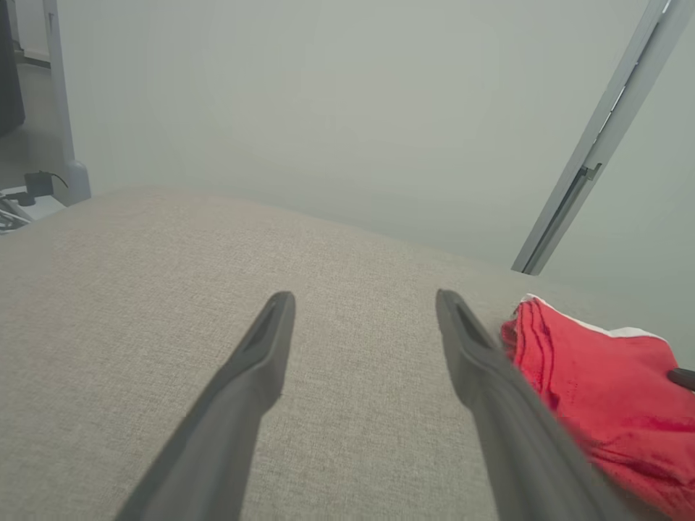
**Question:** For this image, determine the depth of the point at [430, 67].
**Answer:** 62.3cm

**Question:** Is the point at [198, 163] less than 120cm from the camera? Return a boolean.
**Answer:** True

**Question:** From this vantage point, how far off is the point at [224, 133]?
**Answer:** 70.6cm

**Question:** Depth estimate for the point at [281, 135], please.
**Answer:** 69.6cm

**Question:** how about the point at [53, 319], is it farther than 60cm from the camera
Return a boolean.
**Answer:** False

